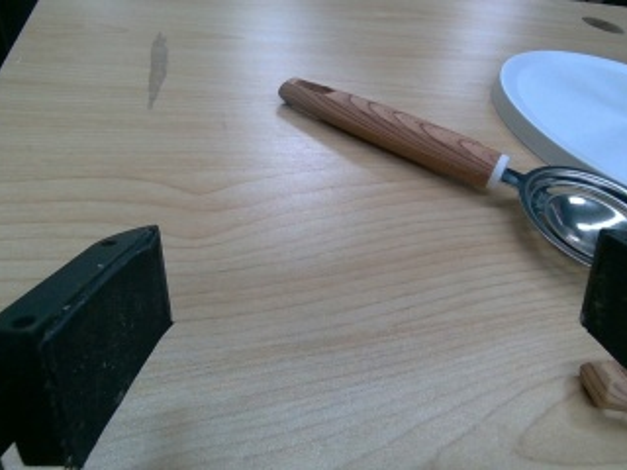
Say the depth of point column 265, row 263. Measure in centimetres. 15.4 centimetres.
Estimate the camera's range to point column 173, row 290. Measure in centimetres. 14.1 centimetres.
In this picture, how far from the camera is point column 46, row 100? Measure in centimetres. 20.6 centimetres.
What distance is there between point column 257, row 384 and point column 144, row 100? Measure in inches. 6.3 inches.
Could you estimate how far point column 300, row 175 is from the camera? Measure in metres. 0.193 metres.
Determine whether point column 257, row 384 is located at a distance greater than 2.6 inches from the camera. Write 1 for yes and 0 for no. 1
